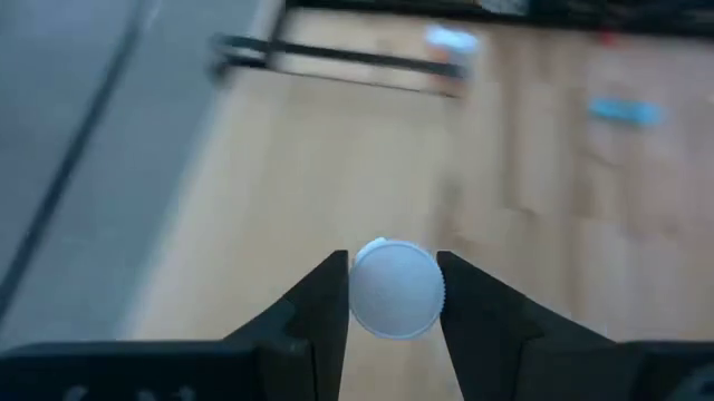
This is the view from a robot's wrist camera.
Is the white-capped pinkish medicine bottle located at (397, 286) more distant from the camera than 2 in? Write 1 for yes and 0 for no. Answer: 1
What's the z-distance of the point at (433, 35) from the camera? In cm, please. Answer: Looks like 45 cm.
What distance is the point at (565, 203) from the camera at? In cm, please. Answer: About 41 cm from the camera.
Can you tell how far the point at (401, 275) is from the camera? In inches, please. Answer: Depth: 4 in.
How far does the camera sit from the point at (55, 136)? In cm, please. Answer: I'd estimate 148 cm.
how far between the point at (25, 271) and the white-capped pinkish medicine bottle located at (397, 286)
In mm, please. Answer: Somewhere around 1723 mm.
